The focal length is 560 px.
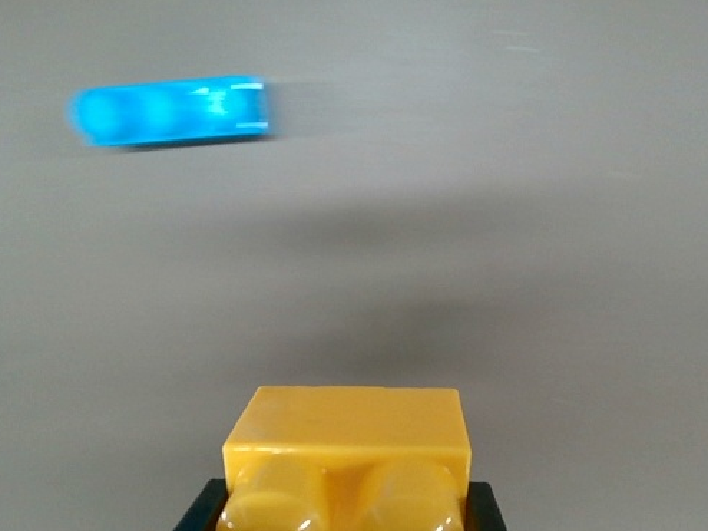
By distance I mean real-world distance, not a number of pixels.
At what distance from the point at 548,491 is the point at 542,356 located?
0.370 feet

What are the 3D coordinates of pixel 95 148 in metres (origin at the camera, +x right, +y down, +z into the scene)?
(-0.165, -0.074, 0.367)

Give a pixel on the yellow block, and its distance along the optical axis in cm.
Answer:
[346,485], 14.2 cm

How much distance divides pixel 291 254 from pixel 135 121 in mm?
123

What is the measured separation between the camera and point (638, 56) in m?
0.34

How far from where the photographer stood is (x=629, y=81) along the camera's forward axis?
340mm

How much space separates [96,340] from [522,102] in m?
0.33

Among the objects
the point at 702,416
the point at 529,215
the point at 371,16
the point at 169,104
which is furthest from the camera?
the point at 702,416

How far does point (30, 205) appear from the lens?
0.38m

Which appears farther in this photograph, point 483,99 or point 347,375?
point 347,375

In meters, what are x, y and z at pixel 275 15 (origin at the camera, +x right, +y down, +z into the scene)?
(-0.046, -0.149, 0.342)

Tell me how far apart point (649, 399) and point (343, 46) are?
32.2 cm

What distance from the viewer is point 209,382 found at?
0.40 metres

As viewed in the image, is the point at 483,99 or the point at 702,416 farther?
the point at 702,416

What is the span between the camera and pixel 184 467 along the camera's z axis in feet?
1.38

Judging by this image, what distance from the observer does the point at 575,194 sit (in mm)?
357

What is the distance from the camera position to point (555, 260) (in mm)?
368

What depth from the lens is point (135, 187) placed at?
14.64 inches
